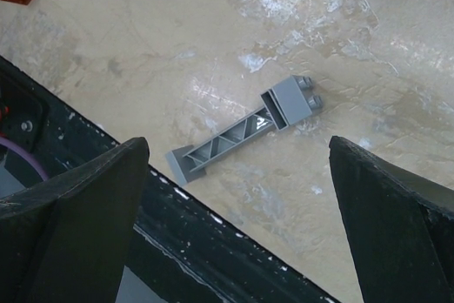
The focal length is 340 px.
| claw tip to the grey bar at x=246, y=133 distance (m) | 0.127 |
